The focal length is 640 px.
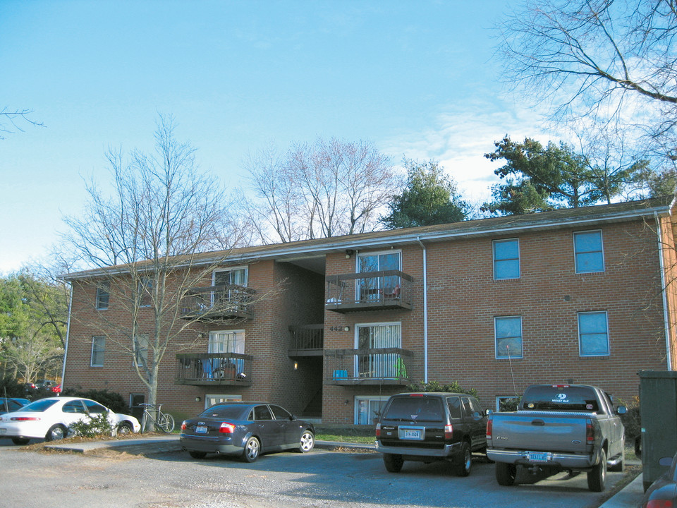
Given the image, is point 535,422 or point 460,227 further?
point 460,227

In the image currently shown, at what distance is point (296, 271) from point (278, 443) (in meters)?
12.1

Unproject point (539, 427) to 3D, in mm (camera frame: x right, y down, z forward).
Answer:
(3230, 2799, 10352)

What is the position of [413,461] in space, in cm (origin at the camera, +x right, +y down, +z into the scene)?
(169, 468, 1450)

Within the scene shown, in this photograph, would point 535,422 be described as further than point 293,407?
No

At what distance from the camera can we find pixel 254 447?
570 inches

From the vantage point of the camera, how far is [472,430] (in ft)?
43.0

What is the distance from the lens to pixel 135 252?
2058cm

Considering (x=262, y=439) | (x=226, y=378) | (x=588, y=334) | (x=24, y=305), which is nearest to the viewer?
(x=262, y=439)

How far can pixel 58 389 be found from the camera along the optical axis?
3238 centimetres

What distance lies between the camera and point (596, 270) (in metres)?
19.7

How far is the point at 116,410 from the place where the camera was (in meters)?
26.1

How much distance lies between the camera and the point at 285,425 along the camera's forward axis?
15758 millimetres

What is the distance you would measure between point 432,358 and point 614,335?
18.7 feet

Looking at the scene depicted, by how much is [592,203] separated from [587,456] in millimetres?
31500

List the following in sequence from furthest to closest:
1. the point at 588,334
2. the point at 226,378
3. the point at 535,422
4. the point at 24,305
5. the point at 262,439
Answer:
the point at 24,305
the point at 226,378
the point at 588,334
the point at 262,439
the point at 535,422

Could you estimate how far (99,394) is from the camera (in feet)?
85.2

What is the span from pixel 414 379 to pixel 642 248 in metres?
8.16

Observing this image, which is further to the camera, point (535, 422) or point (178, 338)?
point (178, 338)

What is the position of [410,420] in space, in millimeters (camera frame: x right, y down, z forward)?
(1384, 3224, 12430)

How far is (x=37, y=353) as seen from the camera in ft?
162

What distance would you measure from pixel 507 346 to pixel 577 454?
1057 cm

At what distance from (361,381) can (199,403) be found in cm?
763
